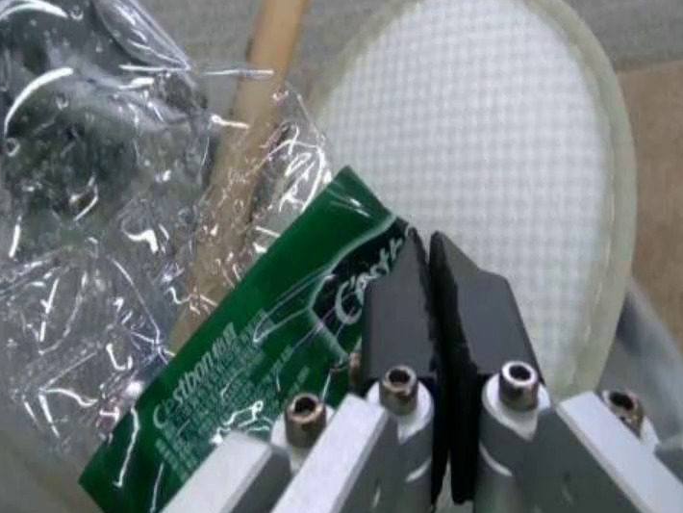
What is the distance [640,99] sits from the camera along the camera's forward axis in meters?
0.751

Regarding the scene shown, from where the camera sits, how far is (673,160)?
2.202 ft

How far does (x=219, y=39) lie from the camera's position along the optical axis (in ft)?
2.703

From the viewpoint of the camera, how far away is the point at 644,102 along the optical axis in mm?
749
